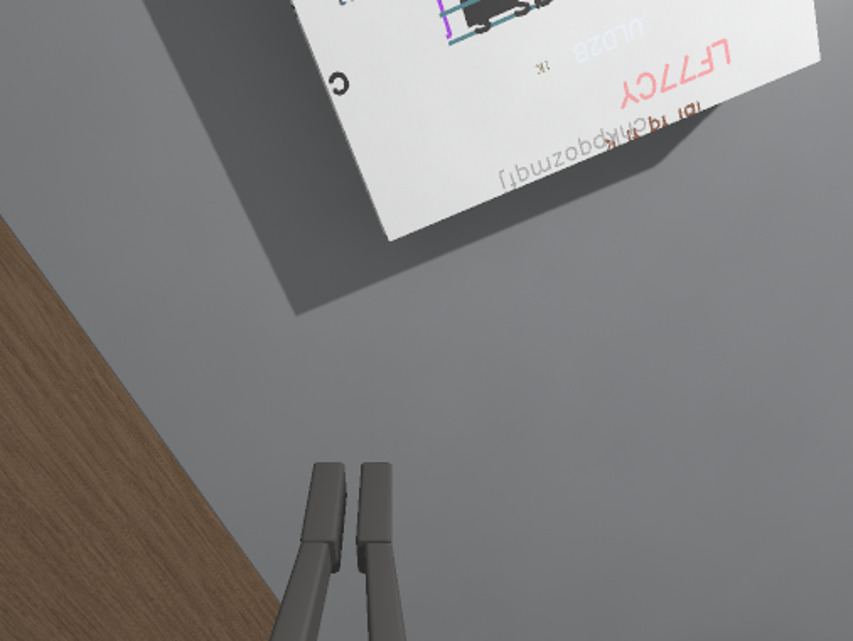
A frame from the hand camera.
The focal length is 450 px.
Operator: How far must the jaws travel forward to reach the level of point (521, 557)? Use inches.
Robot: 1.7 inches
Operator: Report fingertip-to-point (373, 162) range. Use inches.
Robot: 3.7 inches
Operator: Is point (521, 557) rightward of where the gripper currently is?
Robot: Yes
